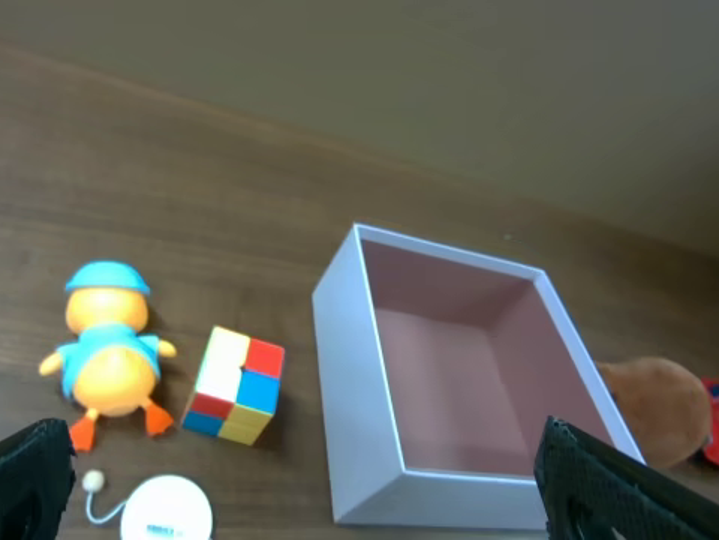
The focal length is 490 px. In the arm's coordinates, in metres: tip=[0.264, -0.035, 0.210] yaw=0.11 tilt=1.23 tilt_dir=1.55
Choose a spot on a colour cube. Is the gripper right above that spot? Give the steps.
Colour cube: at (231, 410)
Going straight down, the gripper lands: below the image
Offset right in the image ≈ 0.022 m
Offset up in the image ≈ 0.098 m
Image right, in the arm's axes = (cos(yaw), sin(yaw)) = (cos(0.11), sin(0.11)) = (0.994, 0.110)
Image up, in the arm's axes = (-sin(yaw), cos(yaw)) = (-0.110, 0.994)
Move = offset right × image right + offset up × image up = 0.022 × (0.994, 0.110) + 0.098 × (-0.110, 0.994) = (0.011, 0.100) m
Goal = tip + move = (0.264, -0.035) + (0.011, 0.100) = (0.275, 0.065) m
Length of the move = √(0.011² + 0.100²) = 0.101 m
Lined up (within 0.02 m)? 0.101 ≥ 0.02, so no
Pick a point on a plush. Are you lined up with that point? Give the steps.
Plush: at (659, 395)
Going straight down, the gripper lands: below the image
Offset right in the image ≈ 0.373 m
Offset up in the image ≈ 0.160 m
Image right, in the arm's axes = (cos(yaw), sin(yaw)) = (cos(0.11), sin(0.11)) = (0.994, 0.110)
Image up, in the arm's axes = (-sin(yaw), cos(yaw)) = (-0.110, 0.994)
Move = offset right × image right + offset up × image up = 0.373 × (0.994, 0.110) + 0.160 × (-0.110, 0.994) = (0.353, 0.200) m
Goal = tip + move = (0.264, -0.035) + (0.353, 0.200) = (0.617, 0.165) m
Length of the move = √(0.353² + 0.200²) = 0.406 m
Lined up (within 0.02 m)? 0.406 ≥ 0.02, so no
